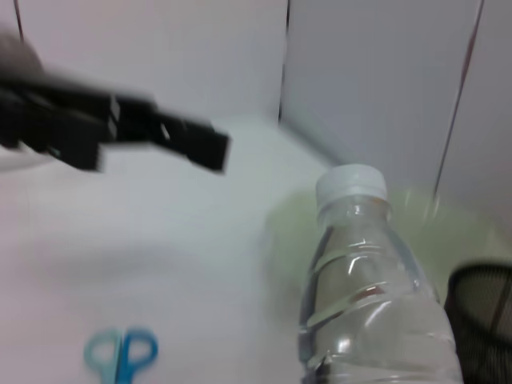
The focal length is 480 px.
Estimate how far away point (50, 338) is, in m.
0.374
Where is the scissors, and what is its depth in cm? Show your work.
Pixel: (116, 371)
Endpoints: (84, 356), (156, 356)
Size in the image = 156 - 84 = 72 px
Real size: about 5.2 cm
Depth = focal length * real size / size in the image = 480 * 5.2 / 72 = 34.7 cm
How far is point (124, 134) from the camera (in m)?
0.343
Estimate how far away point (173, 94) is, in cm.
79.6
